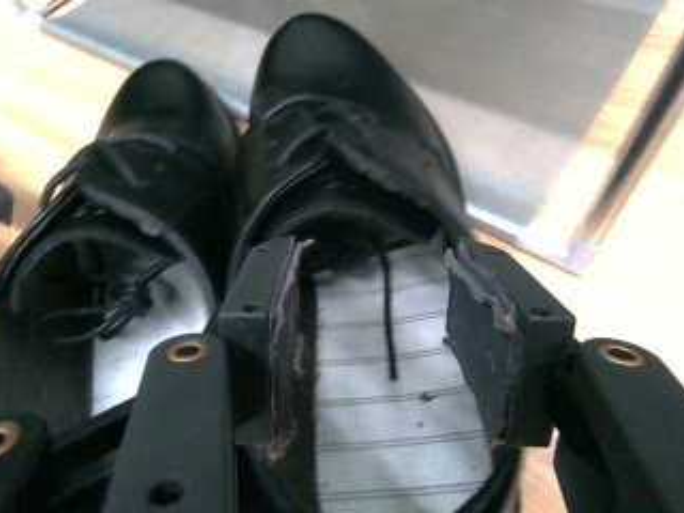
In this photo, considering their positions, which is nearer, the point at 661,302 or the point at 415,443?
the point at 415,443

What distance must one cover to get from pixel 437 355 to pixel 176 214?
0.11 m

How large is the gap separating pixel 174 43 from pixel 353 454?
332 mm

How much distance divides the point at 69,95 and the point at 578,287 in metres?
0.36

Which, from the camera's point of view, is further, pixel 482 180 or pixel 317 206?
pixel 482 180

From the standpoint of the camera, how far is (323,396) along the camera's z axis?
0.600 feet

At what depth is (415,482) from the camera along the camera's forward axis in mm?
161

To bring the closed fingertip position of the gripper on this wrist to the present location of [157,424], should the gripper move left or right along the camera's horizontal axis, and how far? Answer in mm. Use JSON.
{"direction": "left", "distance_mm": 28}

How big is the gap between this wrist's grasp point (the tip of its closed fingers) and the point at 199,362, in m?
0.05

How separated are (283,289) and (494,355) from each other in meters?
0.04

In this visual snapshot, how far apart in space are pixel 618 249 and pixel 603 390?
0.20 m

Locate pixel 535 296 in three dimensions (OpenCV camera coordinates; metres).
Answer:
(0.033, 0.007, 0.080)

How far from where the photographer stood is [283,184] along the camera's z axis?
12.6 centimetres

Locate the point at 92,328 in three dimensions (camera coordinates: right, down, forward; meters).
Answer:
(-0.105, 0.030, 0.192)

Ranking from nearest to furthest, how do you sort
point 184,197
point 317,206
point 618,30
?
point 317,206 → point 184,197 → point 618,30

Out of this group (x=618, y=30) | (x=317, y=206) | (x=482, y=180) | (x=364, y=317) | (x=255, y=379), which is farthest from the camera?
(x=618, y=30)

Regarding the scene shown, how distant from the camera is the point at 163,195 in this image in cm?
14.8

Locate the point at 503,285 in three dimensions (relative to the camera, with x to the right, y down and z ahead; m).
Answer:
(0.029, 0.005, 0.084)

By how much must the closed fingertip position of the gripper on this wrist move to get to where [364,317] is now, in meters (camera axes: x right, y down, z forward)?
(0.004, 0.019, 0.084)

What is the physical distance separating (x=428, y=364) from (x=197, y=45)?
0.996 feet

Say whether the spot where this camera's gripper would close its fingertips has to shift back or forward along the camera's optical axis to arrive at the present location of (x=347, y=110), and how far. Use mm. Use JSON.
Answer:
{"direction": "forward", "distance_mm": 38}

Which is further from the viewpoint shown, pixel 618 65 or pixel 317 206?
pixel 618 65

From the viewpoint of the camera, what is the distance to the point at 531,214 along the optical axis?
24.9cm

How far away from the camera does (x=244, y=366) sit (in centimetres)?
7.6

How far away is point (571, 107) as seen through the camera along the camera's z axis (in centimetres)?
28.7

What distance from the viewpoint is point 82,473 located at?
0.198ft

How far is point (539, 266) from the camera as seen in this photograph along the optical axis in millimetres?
235
